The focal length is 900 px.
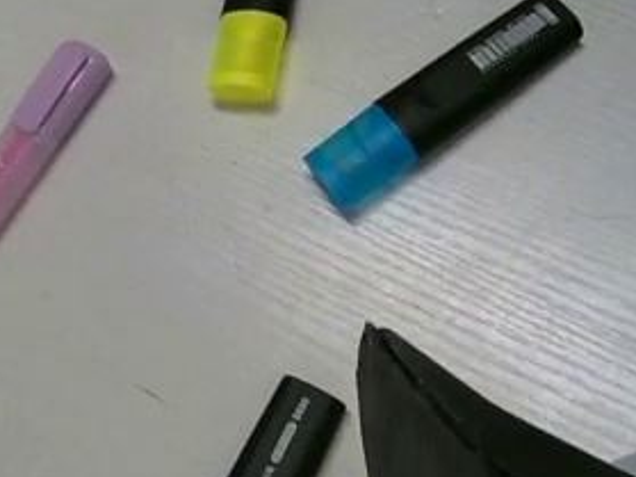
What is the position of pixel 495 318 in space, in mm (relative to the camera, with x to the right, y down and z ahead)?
(58, 27, 307)

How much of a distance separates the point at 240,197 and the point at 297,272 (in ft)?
0.126

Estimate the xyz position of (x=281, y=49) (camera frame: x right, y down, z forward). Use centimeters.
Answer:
(-1.5, -7.3, 34.9)

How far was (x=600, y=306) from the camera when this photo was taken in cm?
30.2

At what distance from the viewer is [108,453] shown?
0.318m

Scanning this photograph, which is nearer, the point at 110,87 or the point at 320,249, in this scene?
the point at 320,249

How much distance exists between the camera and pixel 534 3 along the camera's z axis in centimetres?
32.9

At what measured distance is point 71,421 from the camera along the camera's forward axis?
1.063 feet

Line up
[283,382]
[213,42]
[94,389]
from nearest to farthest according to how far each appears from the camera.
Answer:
[283,382] → [94,389] → [213,42]

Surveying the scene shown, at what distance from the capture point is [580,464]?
3.73 inches

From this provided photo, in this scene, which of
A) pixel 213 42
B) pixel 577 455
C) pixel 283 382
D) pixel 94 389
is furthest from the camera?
pixel 213 42

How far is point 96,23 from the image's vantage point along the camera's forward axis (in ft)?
1.244

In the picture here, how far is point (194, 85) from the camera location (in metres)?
0.359

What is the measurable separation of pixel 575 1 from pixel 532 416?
15.1 cm

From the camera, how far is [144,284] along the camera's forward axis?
13.23 inches

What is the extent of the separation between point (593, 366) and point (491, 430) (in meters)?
0.206

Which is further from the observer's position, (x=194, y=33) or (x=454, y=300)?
(x=194, y=33)

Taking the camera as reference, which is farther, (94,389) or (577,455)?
(94,389)

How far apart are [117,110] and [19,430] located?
13.4 centimetres

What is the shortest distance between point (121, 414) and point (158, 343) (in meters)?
0.029

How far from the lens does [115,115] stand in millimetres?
363

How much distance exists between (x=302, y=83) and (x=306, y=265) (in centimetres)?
7.4

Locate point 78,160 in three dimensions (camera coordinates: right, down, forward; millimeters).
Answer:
(-99, -32, 359)
